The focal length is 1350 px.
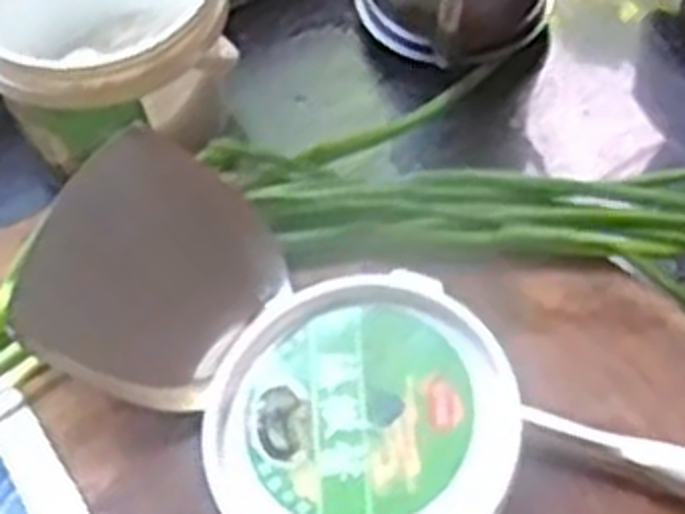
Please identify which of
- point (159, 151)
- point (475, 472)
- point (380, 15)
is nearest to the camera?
point (475, 472)

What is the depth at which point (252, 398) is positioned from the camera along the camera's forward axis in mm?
564

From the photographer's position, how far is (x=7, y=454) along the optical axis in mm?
564

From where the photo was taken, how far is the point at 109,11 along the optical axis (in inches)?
28.70

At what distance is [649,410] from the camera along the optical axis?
0.564 m

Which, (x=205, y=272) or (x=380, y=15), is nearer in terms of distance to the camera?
(x=205, y=272)

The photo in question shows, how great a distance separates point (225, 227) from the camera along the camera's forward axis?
23.69 inches

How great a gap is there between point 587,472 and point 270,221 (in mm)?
178

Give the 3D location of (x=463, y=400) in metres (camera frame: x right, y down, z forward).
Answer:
(0.049, 0.058, 0.555)

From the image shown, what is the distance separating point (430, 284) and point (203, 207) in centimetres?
10.7

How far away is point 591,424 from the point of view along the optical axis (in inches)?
22.05

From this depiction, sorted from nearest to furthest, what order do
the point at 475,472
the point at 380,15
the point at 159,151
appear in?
the point at 475,472, the point at 159,151, the point at 380,15

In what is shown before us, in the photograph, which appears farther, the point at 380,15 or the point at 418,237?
the point at 380,15

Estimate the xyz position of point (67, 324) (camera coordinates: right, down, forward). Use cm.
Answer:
(-11.0, 2.6, 55.9)

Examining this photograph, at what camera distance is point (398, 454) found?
1.804ft

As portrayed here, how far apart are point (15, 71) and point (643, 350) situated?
0.310 metres

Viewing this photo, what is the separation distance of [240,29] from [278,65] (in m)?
0.036

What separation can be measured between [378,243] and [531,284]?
0.228 ft

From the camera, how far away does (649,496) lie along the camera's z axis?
1.765 ft

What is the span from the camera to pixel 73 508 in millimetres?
555

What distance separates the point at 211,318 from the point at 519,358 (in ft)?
0.436

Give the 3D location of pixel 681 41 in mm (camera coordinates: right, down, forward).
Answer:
(198, -125, 768)

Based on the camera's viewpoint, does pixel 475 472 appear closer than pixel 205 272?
Yes
